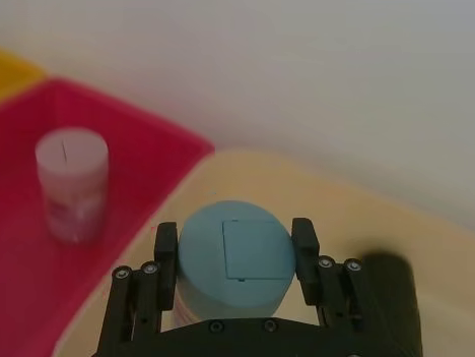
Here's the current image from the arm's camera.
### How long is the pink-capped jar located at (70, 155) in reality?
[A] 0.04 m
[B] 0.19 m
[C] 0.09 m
C

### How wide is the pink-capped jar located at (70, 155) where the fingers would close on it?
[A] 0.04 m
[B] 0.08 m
A

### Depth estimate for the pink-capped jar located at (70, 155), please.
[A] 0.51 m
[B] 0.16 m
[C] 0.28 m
C

